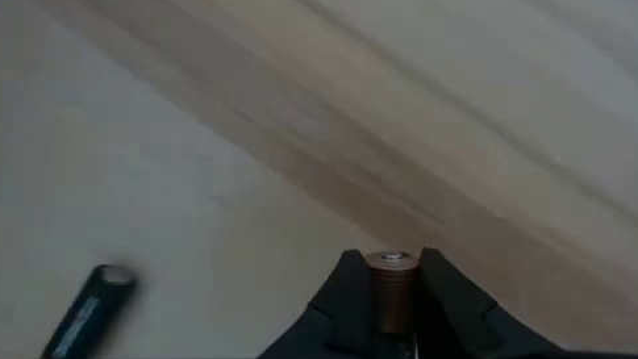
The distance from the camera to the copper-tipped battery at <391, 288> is 9.0 centimeters.
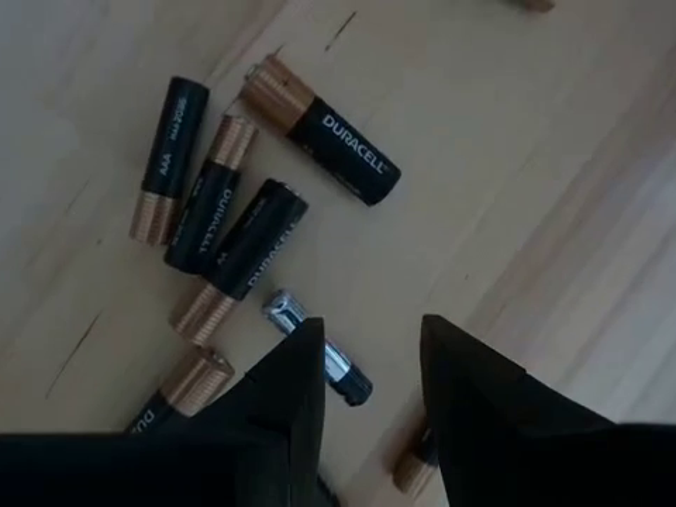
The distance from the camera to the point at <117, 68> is 11.4 centimeters.
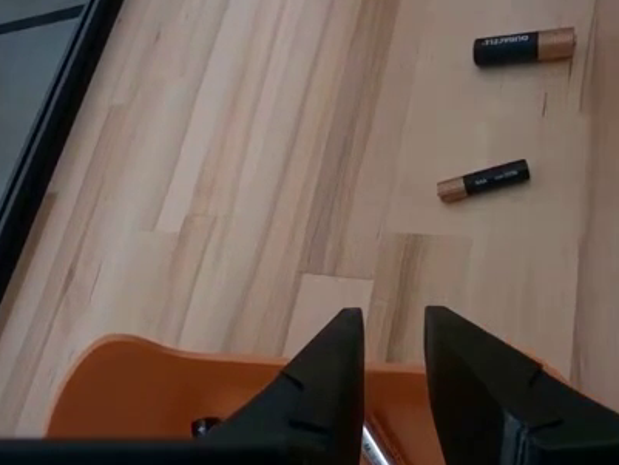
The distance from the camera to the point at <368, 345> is 23.8 centimeters.
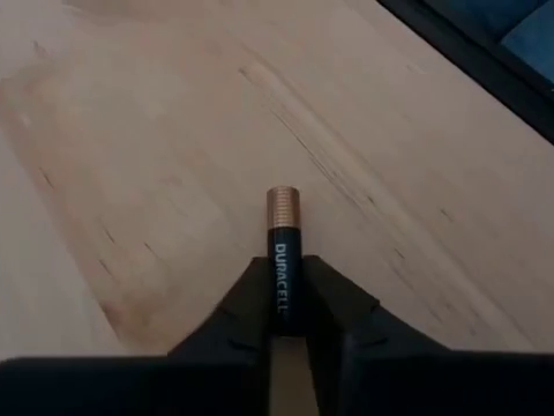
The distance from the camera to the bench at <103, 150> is 11.8 centimeters.
